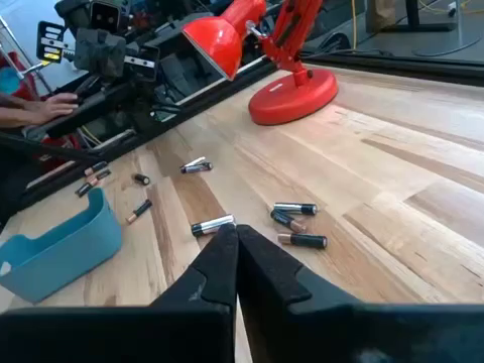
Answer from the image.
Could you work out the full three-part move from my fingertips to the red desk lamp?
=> 4.7 inches right / 0.1 inches up / 16.7 inches forward
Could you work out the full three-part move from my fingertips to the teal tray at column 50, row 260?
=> 7.3 inches left / 6.0 inches down / 8.4 inches forward
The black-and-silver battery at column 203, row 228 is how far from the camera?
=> approximately 14.2 inches
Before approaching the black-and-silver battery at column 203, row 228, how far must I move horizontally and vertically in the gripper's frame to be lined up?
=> 0.6 inches left / 4.6 inches down
